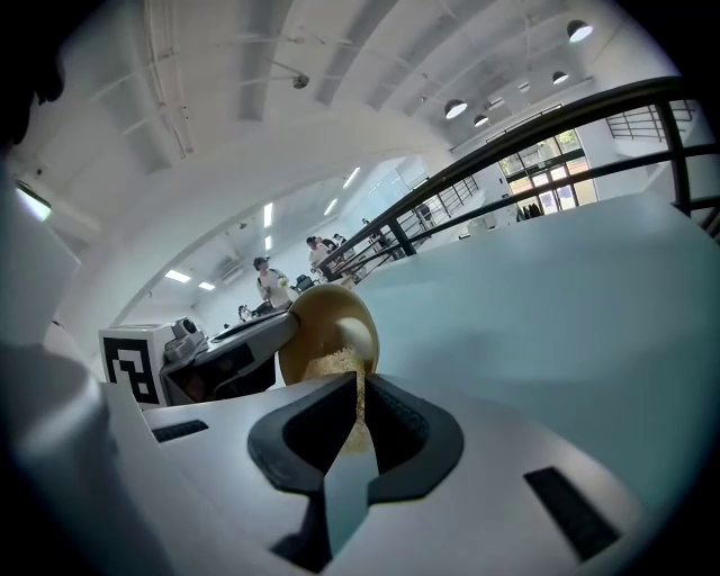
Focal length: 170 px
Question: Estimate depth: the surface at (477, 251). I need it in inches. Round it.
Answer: 17 inches.

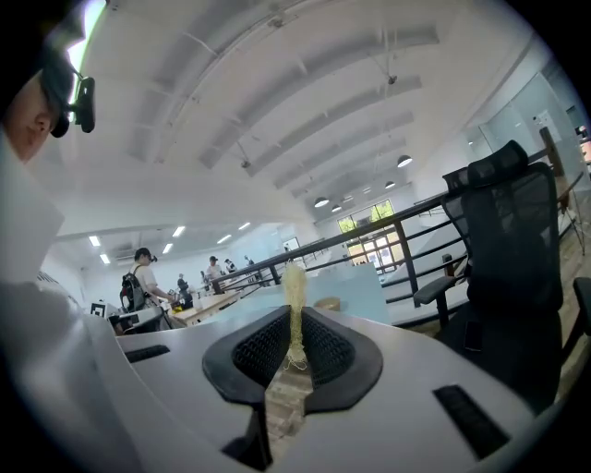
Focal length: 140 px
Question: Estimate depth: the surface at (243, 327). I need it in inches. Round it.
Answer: 3 inches.

